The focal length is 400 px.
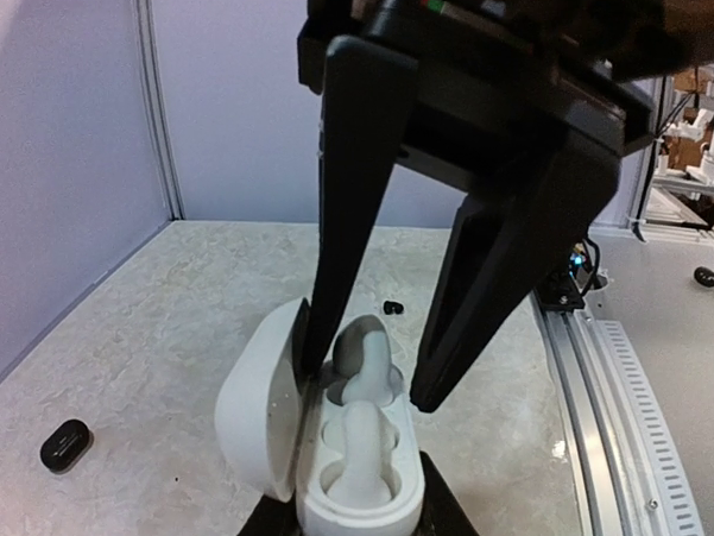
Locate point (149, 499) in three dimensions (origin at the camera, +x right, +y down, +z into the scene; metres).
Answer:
(-0.190, 0.213, 0.296)

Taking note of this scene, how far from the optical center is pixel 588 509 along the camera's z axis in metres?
0.28

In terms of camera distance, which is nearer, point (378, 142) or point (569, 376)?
point (378, 142)

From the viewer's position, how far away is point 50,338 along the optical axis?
487 mm

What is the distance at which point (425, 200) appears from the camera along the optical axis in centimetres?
77.1

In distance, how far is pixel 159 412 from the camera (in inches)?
15.24

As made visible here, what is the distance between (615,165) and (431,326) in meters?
0.07

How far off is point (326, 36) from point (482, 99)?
0.181 feet

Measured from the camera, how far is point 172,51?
0.71 meters

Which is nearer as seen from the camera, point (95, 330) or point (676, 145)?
point (95, 330)

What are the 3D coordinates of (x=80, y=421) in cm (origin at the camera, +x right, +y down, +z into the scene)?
(-30.0, 16.8, 34.8)

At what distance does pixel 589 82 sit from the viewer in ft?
0.27

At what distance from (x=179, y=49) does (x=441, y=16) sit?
839 millimetres

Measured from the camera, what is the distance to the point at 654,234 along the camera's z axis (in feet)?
2.30

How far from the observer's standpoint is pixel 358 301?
21.91 inches

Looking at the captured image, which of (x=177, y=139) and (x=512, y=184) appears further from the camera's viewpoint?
(x=177, y=139)

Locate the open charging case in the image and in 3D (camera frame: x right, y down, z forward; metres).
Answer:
(254,411), at (-0.018, 0.025, 0.066)

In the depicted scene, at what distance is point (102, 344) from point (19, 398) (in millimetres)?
147
